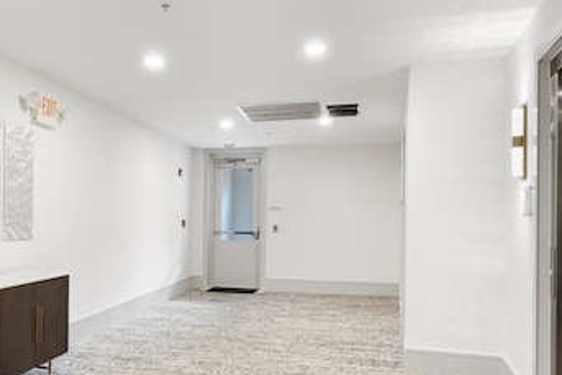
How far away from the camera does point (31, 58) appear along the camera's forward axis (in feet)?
12.9

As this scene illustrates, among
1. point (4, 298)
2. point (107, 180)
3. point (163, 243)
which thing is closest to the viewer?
point (4, 298)

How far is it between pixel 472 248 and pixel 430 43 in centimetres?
162

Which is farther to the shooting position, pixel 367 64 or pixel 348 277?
pixel 348 277

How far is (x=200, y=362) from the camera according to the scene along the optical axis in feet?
14.4

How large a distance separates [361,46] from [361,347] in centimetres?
298

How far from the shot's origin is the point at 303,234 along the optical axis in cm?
887

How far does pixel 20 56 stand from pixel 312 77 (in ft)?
8.18

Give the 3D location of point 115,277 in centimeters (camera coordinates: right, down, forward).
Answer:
(-198, 108, 575)

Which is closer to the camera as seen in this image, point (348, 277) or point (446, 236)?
point (446, 236)

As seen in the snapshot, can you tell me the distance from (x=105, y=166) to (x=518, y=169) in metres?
4.05

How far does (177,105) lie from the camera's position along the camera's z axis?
565cm

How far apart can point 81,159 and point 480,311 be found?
394 cm

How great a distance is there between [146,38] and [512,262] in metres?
3.10

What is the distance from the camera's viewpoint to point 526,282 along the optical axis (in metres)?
3.50

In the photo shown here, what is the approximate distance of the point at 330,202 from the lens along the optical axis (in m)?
8.83

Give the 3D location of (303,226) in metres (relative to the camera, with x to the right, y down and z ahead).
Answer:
(0.36, 0.70, 8.88)

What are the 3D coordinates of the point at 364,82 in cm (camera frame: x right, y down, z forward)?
(74, -96, 491)

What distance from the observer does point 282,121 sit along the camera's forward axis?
21.6 ft

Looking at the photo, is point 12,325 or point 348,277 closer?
point 12,325

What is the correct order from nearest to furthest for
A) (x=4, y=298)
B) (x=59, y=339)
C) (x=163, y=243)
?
(x=4, y=298)
(x=59, y=339)
(x=163, y=243)

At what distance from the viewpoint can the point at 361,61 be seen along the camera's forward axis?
168 inches

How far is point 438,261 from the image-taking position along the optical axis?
14.2ft
